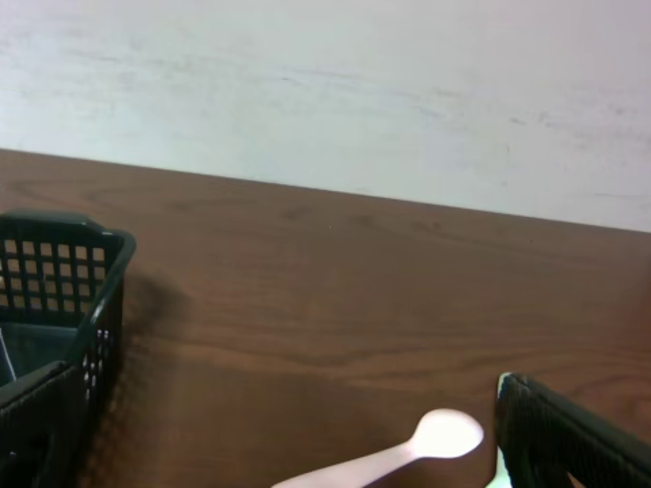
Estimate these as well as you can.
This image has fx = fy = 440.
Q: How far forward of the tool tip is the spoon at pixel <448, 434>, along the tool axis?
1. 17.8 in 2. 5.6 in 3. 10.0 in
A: 2.
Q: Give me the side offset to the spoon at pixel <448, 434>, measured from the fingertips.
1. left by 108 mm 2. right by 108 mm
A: 2.
